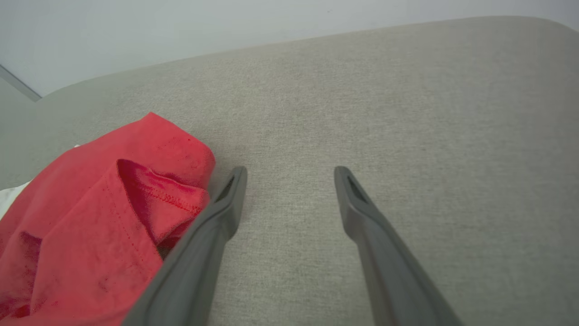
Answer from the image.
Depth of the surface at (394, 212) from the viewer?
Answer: 17.3 centimeters
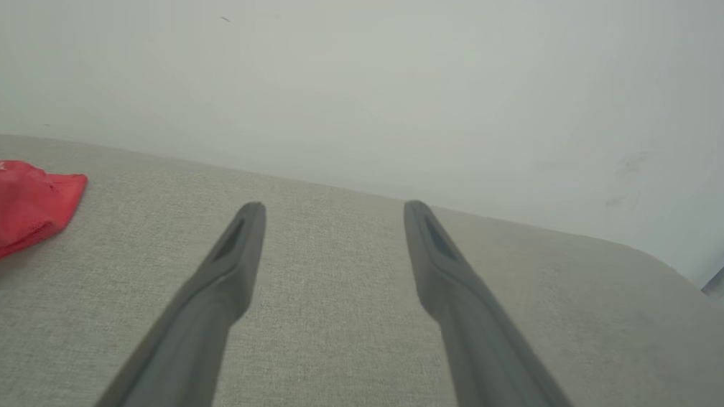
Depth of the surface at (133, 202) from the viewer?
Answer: 32.9 centimeters
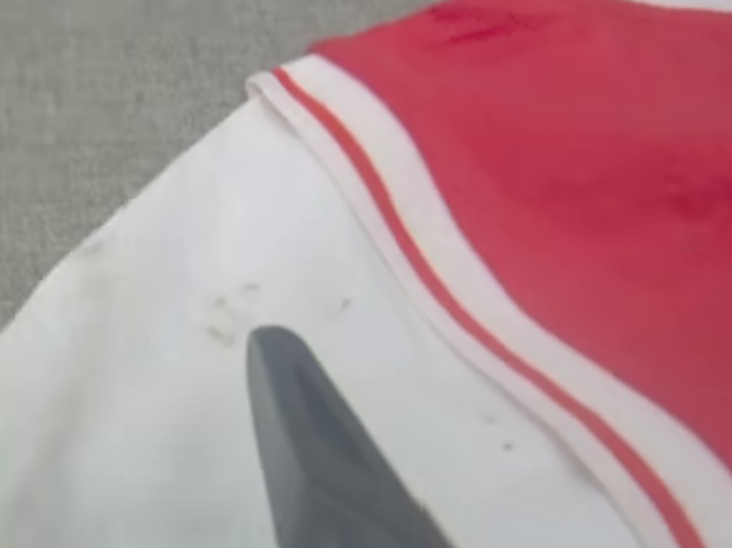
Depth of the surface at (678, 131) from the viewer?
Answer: 21.0 centimeters
